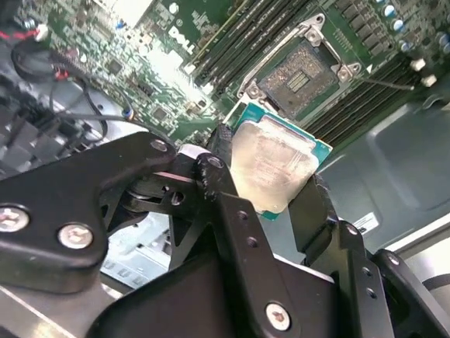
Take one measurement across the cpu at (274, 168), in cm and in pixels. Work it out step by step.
Real size ≈ 4.0 cm
Edge pixels: (232, 142), (303, 185)
Size in pixels = √((303 − 232)² + (185 − 142)²) = 83 px
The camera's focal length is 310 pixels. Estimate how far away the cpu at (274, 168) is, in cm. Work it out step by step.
Depth = focal length × real size / size in pixels = 310 × 4.0 / 83 = 14.9 cm
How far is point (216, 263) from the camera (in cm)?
7.6
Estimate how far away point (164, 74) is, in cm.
29.1
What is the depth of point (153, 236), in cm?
30.1
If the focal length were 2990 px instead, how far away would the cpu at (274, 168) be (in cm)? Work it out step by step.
Depth = focal length × real size / size in pixels = 2990 × 4.0 / 83 = 144.1 cm
